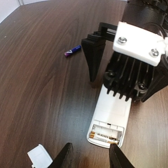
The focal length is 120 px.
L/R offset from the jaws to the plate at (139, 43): Right by 36 millimeters.
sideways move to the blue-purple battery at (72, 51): Left by 43 millimeters.
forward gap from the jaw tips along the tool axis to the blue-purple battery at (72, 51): 202 millimeters.
